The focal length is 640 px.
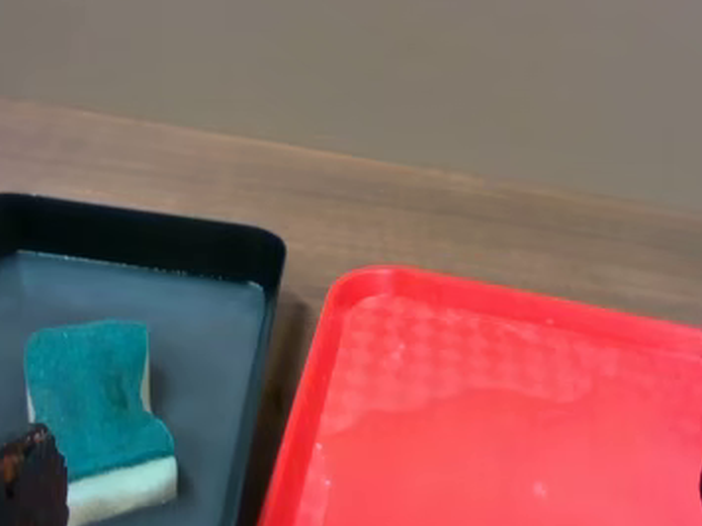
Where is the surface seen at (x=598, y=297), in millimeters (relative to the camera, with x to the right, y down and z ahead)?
(179, 25, 456)

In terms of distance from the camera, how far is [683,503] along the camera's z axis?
30.8 centimetres

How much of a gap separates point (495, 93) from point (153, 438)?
44.2cm

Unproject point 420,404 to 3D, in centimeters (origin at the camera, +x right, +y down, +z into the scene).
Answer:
(3.7, 7.4, 34.2)

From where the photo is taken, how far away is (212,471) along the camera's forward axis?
0.956ft

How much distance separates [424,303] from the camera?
41.7 cm

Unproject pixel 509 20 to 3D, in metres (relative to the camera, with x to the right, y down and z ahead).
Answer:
(0.138, -0.212, 0.543)

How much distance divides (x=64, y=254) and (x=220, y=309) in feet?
0.346

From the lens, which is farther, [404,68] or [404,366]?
[404,68]

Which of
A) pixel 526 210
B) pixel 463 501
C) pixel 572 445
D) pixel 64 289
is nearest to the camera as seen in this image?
pixel 463 501

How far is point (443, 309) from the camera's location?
16.31 inches

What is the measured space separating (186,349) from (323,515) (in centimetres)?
12.3

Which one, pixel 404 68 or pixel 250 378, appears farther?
pixel 404 68

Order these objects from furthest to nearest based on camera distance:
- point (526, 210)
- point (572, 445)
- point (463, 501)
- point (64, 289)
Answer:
point (526, 210)
point (64, 289)
point (572, 445)
point (463, 501)

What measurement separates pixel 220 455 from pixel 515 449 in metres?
0.144

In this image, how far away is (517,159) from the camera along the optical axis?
24.20 inches

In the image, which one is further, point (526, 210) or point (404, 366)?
point (526, 210)

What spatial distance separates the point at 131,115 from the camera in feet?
1.949

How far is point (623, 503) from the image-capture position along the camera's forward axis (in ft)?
1.000

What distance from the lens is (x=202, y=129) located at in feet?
1.969

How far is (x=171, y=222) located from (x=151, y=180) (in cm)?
13.6

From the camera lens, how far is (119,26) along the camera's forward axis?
1.802 feet

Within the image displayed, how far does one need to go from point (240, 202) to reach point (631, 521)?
340mm
